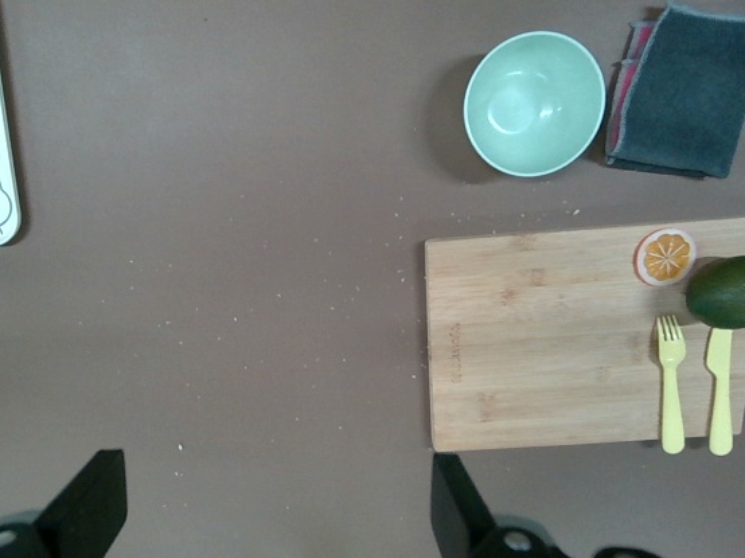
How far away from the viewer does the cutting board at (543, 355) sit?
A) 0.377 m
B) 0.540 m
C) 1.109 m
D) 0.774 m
B)

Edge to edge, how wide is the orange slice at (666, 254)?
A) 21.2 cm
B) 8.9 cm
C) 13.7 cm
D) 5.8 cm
D)

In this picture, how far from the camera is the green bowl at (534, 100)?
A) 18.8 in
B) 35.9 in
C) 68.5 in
A)

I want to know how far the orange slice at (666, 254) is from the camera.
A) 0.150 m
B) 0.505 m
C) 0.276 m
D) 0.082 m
B)

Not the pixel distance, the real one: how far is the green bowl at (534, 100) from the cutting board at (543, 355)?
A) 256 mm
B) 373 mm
A)

